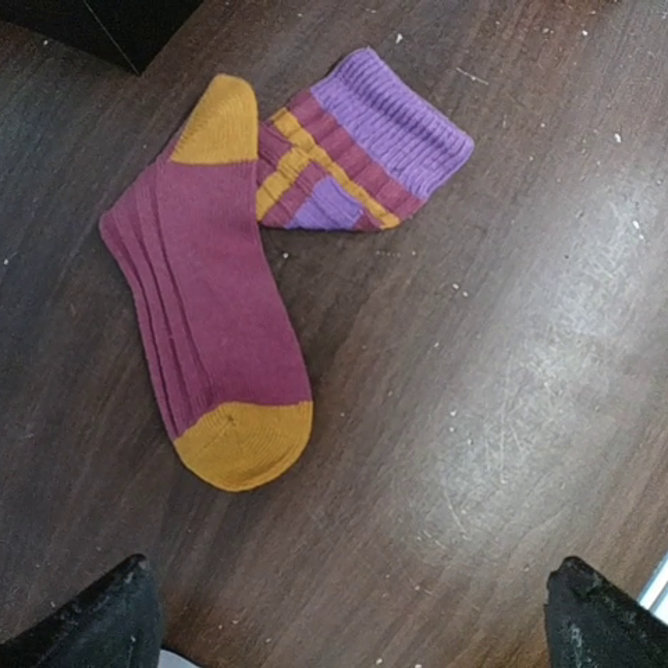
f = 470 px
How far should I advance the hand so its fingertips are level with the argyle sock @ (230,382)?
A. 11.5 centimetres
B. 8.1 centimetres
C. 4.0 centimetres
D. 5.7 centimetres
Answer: A
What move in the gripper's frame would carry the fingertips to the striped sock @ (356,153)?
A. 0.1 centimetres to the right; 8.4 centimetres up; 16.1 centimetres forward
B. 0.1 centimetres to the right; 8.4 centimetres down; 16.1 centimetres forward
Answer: A
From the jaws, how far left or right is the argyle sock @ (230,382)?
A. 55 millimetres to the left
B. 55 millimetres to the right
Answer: A
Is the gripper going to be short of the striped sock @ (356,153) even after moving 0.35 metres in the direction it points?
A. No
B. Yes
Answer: A
